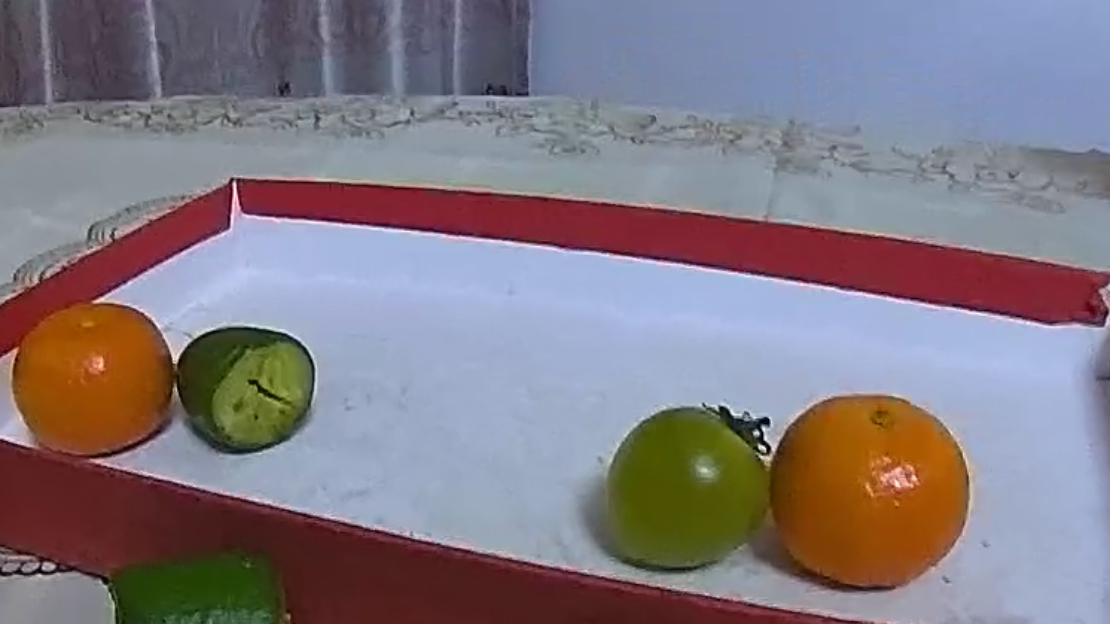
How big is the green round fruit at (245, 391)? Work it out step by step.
Physical size ≈ 3.0 cm
Endpoints: (245, 326), (245, 451)
Apparent size = 451 − 326 = 125 px
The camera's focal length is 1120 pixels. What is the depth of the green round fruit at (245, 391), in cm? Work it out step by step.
Depth = focal length × physical size / apparent size = 1120 × 3.0 / 125 = 26.9 cm
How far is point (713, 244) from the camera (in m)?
0.337
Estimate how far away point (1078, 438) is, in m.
0.289
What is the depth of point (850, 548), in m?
0.222
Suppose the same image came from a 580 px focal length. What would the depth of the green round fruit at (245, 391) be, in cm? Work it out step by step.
Depth = focal length × physical size / apparent size = 580 × 3.0 / 125 = 13.9 cm
